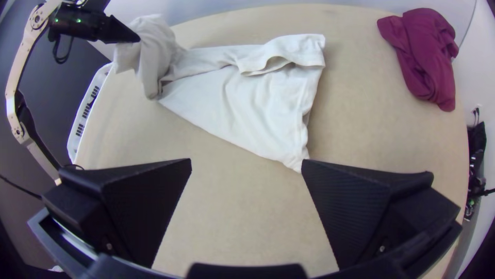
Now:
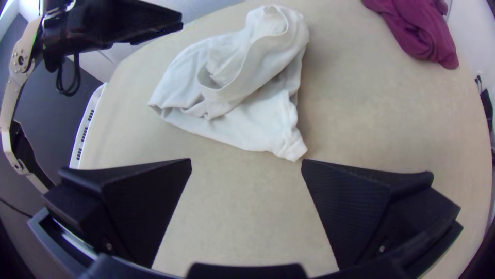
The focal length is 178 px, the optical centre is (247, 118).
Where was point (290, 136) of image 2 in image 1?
[300, 153]
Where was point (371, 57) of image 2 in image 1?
[378, 89]
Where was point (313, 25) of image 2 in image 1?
[331, 47]
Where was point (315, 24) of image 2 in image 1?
[333, 46]
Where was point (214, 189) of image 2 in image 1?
[226, 187]
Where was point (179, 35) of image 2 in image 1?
[197, 28]
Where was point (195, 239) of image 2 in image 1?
[203, 230]
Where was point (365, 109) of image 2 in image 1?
[364, 136]
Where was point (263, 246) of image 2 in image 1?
[264, 239]
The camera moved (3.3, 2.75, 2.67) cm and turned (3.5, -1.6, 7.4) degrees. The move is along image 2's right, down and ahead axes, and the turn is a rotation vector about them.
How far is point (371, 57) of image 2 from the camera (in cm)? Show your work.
Same point in image 1: (378, 89)
Lens distortion: too large to triangulate
Depth: about 19.8 cm
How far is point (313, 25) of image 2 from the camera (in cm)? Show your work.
Same point in image 1: (331, 47)
Lens distortion: too large to triangulate
Depth: about 26.7 cm
